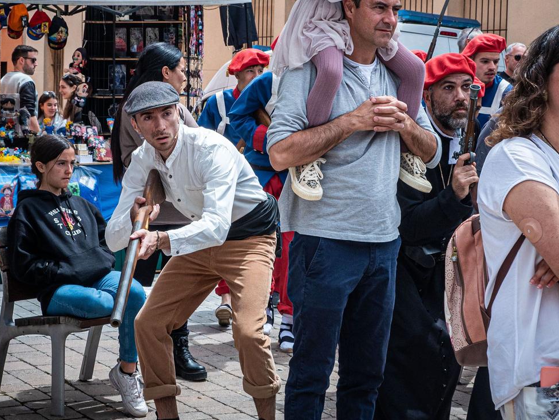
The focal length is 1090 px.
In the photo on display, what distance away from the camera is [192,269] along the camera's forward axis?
17.6 feet

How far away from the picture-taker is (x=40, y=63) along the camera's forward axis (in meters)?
29.9

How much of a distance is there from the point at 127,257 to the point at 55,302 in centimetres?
165

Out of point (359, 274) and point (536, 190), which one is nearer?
point (536, 190)

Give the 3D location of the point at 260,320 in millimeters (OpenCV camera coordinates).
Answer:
(-92, 521, 5183)

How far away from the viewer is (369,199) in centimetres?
428

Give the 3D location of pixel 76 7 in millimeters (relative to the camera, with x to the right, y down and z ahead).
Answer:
(-2420, -2413, 12882)

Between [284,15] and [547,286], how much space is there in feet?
59.9

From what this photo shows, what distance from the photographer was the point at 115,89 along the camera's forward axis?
16.5 m

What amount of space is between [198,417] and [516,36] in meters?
12.0

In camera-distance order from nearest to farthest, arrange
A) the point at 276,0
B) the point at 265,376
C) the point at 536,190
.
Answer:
the point at 536,190, the point at 265,376, the point at 276,0

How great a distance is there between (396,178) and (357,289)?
0.48 metres

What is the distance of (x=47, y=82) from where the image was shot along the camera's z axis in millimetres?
30265

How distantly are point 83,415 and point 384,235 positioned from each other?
2.58m

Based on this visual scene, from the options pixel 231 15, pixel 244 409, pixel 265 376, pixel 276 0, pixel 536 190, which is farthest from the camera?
pixel 276 0

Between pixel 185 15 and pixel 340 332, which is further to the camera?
pixel 185 15

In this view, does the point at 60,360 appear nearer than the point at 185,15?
Yes

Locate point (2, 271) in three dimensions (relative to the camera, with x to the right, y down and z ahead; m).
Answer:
(-1.63, 0.36, 6.41)

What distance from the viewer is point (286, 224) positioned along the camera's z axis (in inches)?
173

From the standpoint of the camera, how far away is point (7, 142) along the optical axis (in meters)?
10.3

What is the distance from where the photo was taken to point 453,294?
3.60 metres

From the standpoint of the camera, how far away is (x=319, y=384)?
4.33m

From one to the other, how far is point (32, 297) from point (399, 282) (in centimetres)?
249
